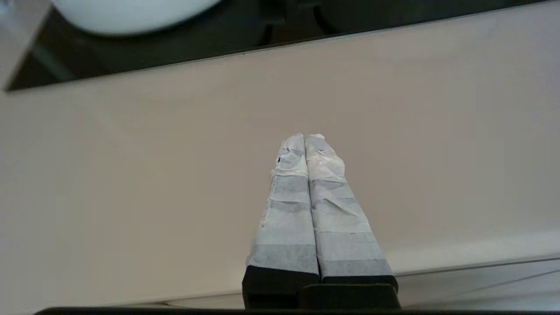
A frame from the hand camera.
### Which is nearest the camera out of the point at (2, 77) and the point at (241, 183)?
The point at (241, 183).

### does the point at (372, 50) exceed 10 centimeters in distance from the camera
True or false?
True.

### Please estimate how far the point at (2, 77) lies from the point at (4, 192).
Approx. 20.8 centimeters.

